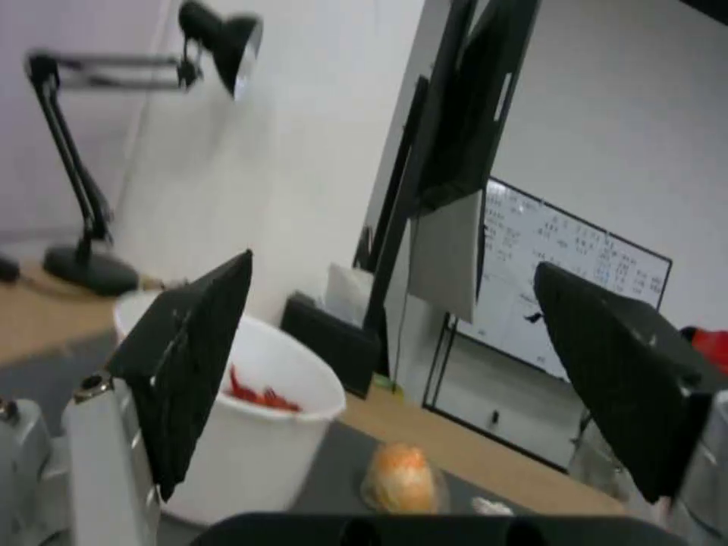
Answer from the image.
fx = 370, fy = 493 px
Query: Does the bowl at (258, 447) lie farther from the camera than the surface at (529, 85)? Answer yes or no.
Result: no
Query: Can you tell me whether the surface at (487, 51) or the bun at (401, 478) is closer to the camera?
Result: bun at (401, 478)
Query: How far back from the lens is the surface at (296, 90) (cm)? Leave out the unit.
Result: 84.3
Query: The surface at (685, 69) closer than the surface at (623, 381)? Answer yes or no.
Result: no
Query: What is the depth value of the surface at (668, 77) (cm)? Leave out the unit.
Result: 298.4
